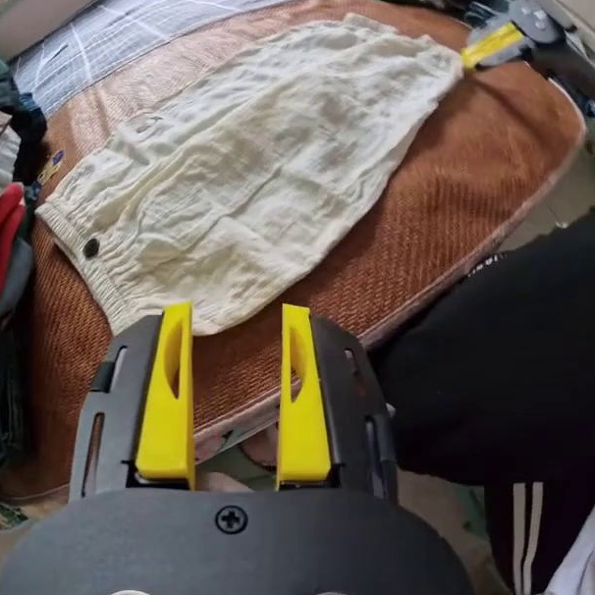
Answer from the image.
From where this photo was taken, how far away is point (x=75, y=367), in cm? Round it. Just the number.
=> 43
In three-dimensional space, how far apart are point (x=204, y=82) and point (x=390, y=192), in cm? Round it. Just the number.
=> 71
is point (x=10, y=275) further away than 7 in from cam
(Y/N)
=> Y
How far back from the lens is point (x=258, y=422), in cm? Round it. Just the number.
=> 47
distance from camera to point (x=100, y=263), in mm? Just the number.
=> 465
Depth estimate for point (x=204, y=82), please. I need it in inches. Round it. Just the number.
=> 29
